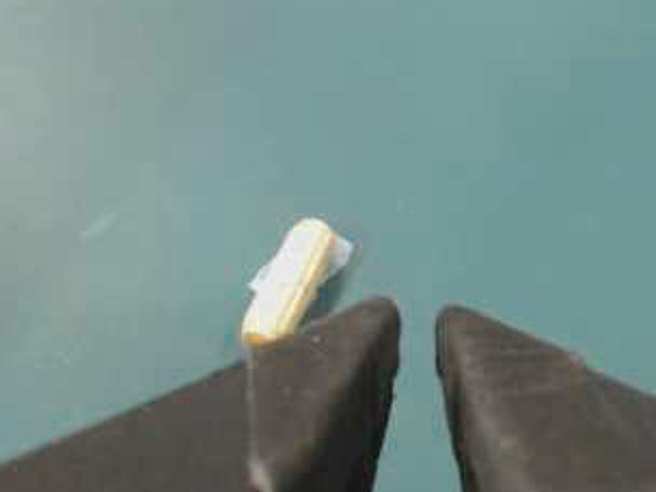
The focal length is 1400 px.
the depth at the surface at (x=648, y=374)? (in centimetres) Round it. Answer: Its depth is about 23 cm.
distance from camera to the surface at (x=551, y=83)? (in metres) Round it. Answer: Close to 0.27 m.
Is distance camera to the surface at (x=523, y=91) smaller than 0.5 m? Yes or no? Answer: yes
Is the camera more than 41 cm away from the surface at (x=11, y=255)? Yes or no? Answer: no
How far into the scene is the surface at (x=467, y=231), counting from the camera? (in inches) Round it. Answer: Looks like 10 in.
